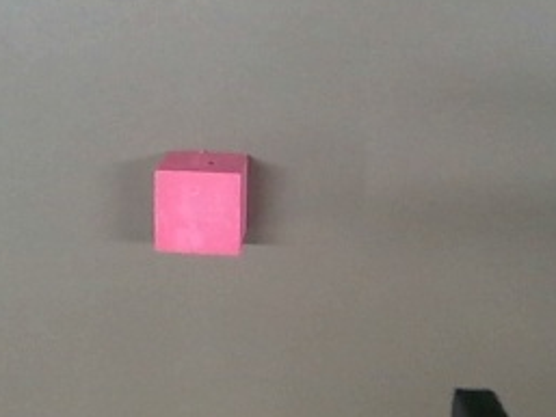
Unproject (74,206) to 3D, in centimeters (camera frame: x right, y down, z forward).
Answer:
(-15.6, -0.2, 64.1)

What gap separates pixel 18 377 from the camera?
2.236 feet

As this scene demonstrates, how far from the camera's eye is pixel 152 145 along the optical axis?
2.053ft

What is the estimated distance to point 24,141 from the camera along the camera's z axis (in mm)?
627

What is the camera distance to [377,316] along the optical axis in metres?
0.658

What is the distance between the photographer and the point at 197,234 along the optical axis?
1.910ft

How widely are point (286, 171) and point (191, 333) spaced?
0.493 feet

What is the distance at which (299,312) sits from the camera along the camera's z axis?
659mm

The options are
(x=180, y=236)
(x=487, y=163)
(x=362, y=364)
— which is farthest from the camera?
(x=362, y=364)

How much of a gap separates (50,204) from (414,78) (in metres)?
0.290

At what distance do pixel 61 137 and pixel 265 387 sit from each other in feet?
0.826

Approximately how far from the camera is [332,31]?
59.9cm

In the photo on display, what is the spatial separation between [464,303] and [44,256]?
0.324 m

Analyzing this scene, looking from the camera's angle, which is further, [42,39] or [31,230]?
[31,230]

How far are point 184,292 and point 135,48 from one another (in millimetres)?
192

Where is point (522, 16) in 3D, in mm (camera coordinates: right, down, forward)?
(175, -138, 592)

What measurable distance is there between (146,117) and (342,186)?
0.156m

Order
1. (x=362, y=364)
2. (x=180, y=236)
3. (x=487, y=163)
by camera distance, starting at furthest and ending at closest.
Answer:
(x=362, y=364), (x=487, y=163), (x=180, y=236)

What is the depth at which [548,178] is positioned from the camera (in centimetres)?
62.5

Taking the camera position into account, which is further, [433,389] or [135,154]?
[433,389]

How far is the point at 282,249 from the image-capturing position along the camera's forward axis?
0.646 metres

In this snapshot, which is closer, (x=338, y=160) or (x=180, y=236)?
(x=180, y=236)

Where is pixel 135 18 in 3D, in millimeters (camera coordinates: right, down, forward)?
(-104, -139, 599)
